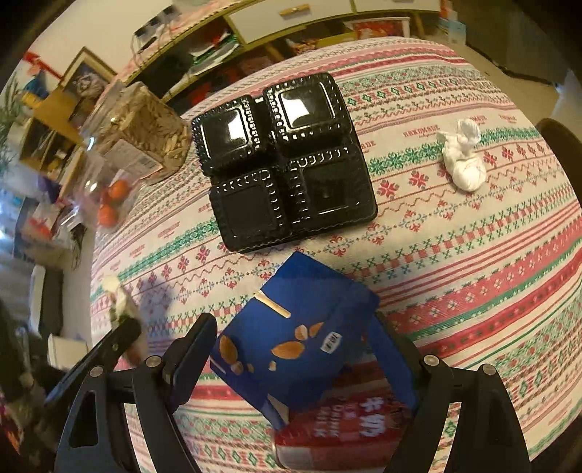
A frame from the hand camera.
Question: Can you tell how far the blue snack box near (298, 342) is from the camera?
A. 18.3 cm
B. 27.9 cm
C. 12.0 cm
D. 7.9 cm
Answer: C.

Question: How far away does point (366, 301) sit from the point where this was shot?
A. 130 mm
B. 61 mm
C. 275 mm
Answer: A.

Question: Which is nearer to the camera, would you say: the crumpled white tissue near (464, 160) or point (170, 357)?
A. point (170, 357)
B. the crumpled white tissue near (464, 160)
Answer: A.

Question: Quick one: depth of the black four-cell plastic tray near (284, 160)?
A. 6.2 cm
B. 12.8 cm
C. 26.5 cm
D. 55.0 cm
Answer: B.

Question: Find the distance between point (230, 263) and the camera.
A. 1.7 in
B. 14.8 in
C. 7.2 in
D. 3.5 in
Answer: C.

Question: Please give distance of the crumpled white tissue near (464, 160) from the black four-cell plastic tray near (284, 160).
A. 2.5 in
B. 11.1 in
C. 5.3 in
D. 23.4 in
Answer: C.

